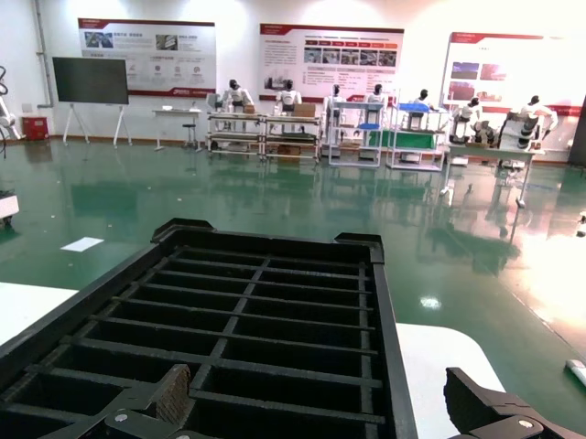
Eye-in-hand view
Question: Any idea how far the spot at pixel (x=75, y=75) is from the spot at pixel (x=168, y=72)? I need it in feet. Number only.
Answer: 5.6

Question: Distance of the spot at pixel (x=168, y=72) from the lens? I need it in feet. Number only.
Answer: 23.2

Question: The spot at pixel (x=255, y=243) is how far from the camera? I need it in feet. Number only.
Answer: 1.8

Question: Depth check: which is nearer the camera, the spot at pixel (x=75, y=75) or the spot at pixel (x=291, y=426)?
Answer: spot at pixel (x=291, y=426)

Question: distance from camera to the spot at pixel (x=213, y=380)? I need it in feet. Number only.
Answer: 1.1

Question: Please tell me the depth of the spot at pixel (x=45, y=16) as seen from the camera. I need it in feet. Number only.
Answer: 22.4

